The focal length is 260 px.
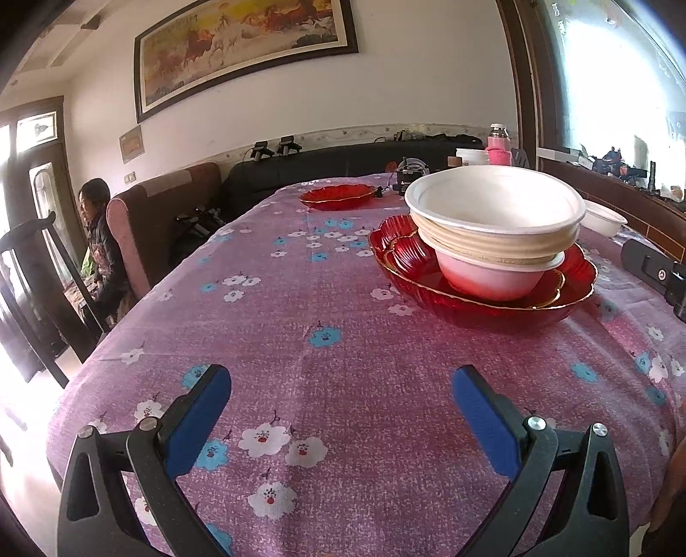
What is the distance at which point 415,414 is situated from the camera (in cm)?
12.3

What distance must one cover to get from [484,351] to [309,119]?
1.891 metres

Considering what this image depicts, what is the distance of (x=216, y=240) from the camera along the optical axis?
0.393 m

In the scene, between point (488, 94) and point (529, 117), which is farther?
point (488, 94)

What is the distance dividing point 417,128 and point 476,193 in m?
1.738

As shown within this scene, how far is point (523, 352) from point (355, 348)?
118mm

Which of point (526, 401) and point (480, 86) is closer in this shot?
point (526, 401)

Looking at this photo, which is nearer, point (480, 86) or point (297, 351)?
point (297, 351)

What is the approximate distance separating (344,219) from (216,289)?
8.92 inches

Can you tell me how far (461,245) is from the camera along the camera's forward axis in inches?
6.04

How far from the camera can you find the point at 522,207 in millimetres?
197

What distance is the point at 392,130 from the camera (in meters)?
1.578

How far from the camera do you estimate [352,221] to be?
1.296 ft

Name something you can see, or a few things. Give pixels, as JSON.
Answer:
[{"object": "lone red plate", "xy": [337, 196]}, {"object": "person", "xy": [101, 240]}]

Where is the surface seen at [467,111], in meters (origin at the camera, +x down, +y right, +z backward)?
(-1.290, 0.907, -1.438)

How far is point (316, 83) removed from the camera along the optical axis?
1409 mm

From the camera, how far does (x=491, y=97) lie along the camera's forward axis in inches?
52.33

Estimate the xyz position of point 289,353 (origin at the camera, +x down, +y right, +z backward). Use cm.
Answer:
(4.4, -3.6, -17.4)
